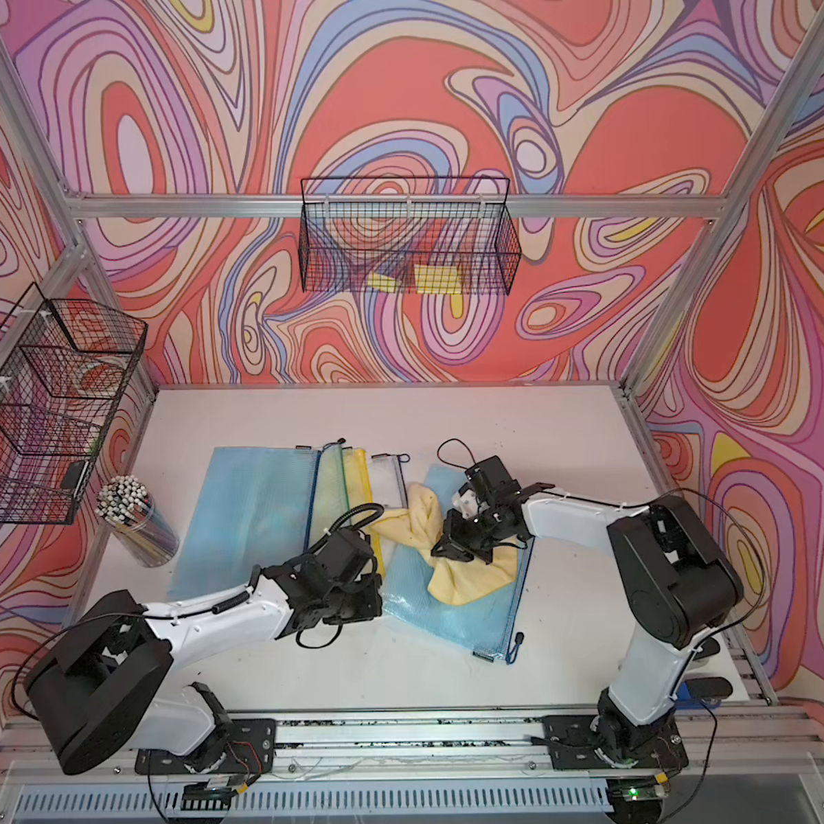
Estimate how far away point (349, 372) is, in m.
1.244
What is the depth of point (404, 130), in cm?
84.9
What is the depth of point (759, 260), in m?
0.854
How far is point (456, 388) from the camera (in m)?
1.268
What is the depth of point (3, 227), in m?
0.774
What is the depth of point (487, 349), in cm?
119.6
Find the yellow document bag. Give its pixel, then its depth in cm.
(357, 477), 105.2 cm
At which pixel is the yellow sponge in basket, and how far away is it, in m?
(440, 275), 0.930 m
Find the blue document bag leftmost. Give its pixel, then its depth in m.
(250, 511), 1.013 m
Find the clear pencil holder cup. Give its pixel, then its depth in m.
(126, 505), 0.809 m
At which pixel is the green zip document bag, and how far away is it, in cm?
(330, 500), 101.2 cm
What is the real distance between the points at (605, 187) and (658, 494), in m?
0.615
